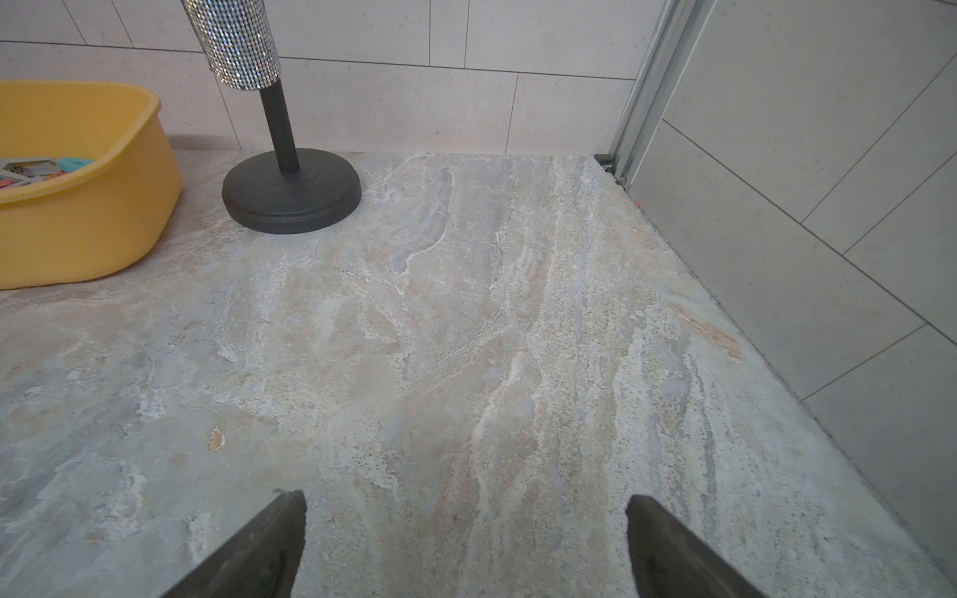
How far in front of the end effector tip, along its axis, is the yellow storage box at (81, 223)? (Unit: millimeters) 136 millimeters.
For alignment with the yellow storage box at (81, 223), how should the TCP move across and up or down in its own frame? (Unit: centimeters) Left by 22.7 centimeters, then up by 4.7 centimeters.
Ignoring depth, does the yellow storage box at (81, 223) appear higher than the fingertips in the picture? Yes.
